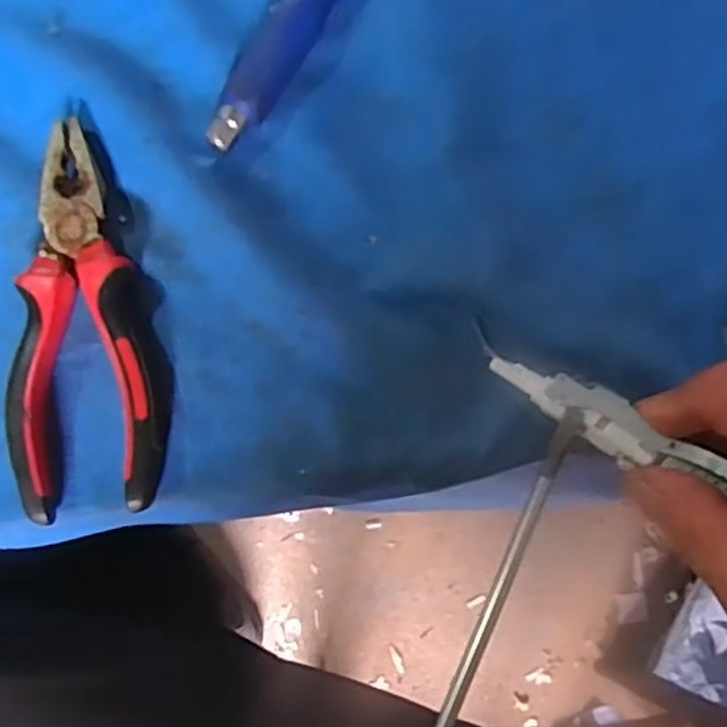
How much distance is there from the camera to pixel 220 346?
321 millimetres

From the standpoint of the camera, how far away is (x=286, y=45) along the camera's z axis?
347 millimetres

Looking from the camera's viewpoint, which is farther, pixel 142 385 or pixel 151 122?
pixel 151 122

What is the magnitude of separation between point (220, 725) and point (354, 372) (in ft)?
1.50

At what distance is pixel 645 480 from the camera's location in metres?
0.29

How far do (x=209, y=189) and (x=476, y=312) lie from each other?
0.387 feet

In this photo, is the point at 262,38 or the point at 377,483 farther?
the point at 262,38

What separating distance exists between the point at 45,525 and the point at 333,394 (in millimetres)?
127

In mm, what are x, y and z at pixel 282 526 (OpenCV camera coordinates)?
(-100, 199, 931)

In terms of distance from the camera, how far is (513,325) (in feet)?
1.03

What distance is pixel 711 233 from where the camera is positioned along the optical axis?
0.33 meters

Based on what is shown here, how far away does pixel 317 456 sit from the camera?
1.019 feet

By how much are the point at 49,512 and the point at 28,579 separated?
0.22 metres

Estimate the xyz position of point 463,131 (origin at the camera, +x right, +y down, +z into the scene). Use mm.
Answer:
(37, -89, 334)

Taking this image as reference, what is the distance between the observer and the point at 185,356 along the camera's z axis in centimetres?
32.0

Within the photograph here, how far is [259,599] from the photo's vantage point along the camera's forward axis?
91.2 centimetres

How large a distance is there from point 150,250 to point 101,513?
0.366 ft

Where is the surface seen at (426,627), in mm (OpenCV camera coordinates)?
(72, 311, 910)

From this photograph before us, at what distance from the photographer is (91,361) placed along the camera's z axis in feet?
1.06

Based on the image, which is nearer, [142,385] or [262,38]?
[142,385]

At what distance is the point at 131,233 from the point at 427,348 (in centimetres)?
13.2
